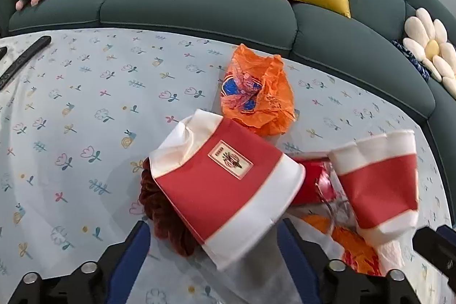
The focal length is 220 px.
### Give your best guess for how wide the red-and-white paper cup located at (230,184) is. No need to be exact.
roughly 8 cm

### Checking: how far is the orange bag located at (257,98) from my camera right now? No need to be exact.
Looks like 24 cm.

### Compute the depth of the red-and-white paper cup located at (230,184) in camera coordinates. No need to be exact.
I'd say 14 cm.

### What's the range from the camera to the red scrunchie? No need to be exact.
15 cm, roughly.

